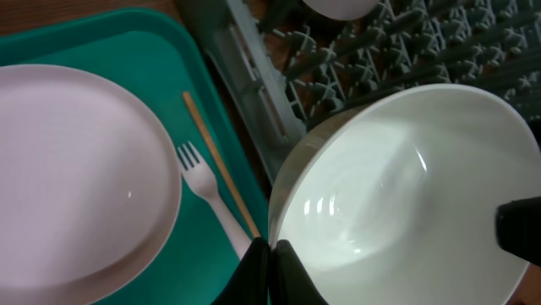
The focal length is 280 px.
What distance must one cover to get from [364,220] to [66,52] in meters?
0.259

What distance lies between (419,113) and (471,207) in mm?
55

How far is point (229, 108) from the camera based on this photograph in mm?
260

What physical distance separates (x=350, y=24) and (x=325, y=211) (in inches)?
8.69

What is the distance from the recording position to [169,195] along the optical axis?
240 millimetres

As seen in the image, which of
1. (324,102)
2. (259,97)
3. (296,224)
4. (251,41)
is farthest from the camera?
(324,102)

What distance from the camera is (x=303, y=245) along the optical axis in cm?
13.7

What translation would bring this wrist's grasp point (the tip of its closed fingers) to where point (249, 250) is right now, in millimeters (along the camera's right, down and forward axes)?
(-5, -5, -13)

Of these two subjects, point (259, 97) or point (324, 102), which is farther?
point (324, 102)

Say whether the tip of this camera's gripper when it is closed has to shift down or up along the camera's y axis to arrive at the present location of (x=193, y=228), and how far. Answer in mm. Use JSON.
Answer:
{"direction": "down", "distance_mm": 37}

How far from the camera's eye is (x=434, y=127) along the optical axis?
0.408 ft

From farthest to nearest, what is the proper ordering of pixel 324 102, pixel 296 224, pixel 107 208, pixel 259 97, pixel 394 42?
pixel 394 42 > pixel 324 102 > pixel 107 208 > pixel 259 97 > pixel 296 224

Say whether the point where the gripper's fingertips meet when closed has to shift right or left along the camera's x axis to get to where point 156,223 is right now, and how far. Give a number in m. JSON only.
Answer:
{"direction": "left", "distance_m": 0.099}

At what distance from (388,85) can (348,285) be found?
241mm

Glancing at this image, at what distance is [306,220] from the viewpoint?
13.4cm

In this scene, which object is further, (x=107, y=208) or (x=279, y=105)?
(x=107, y=208)

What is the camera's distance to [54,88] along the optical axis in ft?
0.694

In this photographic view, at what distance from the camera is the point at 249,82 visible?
21.0 cm

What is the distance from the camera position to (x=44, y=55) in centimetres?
21.7

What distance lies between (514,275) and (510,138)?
0.060 meters

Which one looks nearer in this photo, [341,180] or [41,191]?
[341,180]

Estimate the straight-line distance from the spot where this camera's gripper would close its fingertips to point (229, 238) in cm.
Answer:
18.0

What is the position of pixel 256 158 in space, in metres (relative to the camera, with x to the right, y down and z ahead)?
(-0.014, 0.005, 0.272)

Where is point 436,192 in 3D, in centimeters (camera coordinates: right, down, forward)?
(8.6, 2.0, 14.1)

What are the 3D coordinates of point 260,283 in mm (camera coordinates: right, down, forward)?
(-2, 31, 65)

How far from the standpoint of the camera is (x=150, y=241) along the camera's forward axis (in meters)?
0.236

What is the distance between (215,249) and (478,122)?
0.763ft
